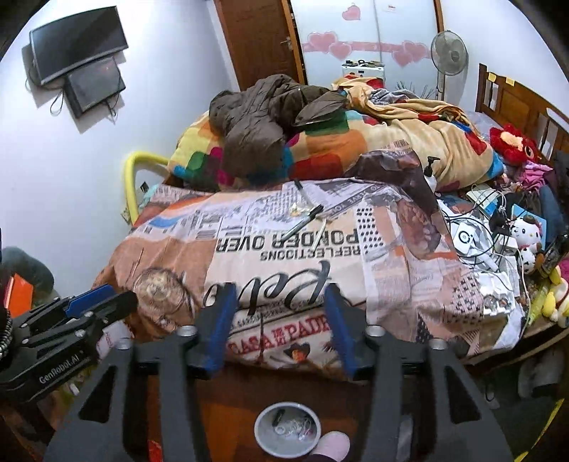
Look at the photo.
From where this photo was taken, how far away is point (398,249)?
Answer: About 40 centimetres
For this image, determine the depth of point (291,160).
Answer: About 65 centimetres
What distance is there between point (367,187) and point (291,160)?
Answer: About 25 centimetres
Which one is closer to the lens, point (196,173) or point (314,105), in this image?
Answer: Point (314,105)
